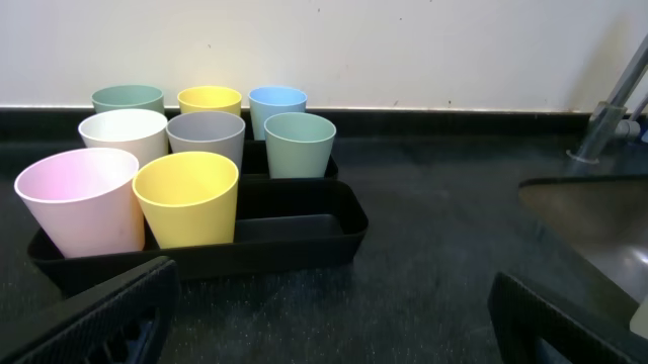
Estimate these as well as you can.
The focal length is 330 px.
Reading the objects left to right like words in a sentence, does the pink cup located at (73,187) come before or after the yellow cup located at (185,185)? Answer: before
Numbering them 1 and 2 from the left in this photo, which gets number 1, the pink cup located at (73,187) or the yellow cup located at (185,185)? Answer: the pink cup
